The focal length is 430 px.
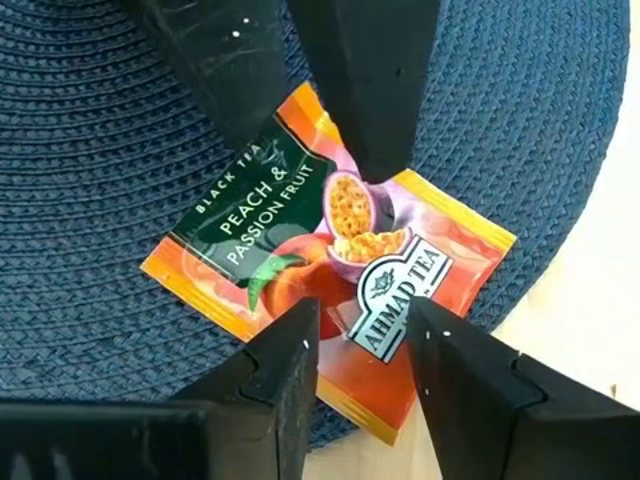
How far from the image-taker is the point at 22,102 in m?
0.13

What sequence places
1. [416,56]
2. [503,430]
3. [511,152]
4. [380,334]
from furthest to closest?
1. [511,152]
2. [380,334]
3. [416,56]
4. [503,430]

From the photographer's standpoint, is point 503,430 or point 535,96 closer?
point 503,430

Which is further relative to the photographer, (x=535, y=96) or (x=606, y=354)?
(x=535, y=96)

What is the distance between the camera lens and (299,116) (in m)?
0.13

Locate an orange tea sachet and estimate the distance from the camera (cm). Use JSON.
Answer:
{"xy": [323, 254], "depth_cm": 11.8}

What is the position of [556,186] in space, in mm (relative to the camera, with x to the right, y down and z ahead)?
(71, -16, 130)

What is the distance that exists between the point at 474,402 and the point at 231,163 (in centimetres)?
9.1

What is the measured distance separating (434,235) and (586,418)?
0.261ft

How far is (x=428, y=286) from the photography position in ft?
0.39

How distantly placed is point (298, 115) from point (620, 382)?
0.381 feet

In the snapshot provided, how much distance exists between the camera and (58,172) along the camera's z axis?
0.409 ft

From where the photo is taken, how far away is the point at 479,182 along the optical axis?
0.13 metres

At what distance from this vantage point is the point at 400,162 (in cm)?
10.0

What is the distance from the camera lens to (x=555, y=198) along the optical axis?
12.9cm

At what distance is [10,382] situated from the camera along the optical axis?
4.18 inches

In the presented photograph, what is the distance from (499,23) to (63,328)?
166mm

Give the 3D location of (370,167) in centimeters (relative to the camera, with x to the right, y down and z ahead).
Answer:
(1.1, -1.6, 9.4)
